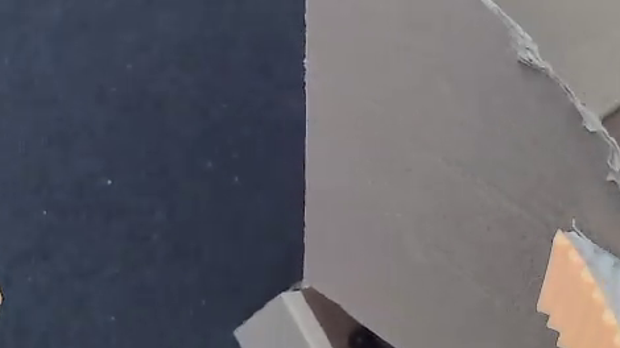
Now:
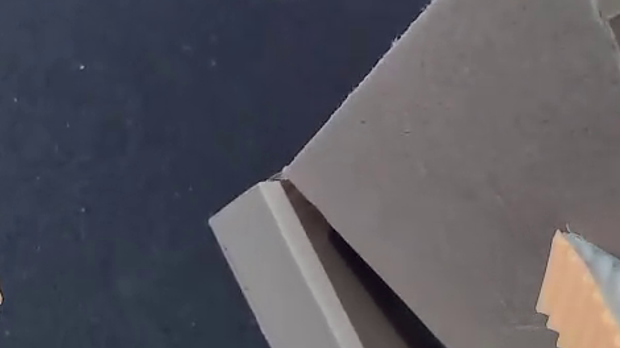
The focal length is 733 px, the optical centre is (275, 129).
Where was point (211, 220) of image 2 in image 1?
[236, 332]
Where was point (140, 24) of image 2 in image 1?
[164, 140]
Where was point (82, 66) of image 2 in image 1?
[109, 181]
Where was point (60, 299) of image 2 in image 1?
out of view
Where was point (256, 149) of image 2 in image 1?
[277, 261]
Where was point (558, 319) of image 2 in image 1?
on the gripper
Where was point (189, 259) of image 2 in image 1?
out of view
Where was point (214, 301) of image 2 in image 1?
out of view
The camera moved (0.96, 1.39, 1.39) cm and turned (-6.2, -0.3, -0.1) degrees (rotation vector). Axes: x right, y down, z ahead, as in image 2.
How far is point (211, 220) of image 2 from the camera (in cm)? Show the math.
In image 1: (236, 332)
Lens distortion: too large to triangulate
Depth by eye ≈ 26.5 cm
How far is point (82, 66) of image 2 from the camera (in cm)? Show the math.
In image 1: (109, 181)
Lens distortion: too large to triangulate
Depth by eye ≈ 27.0 cm
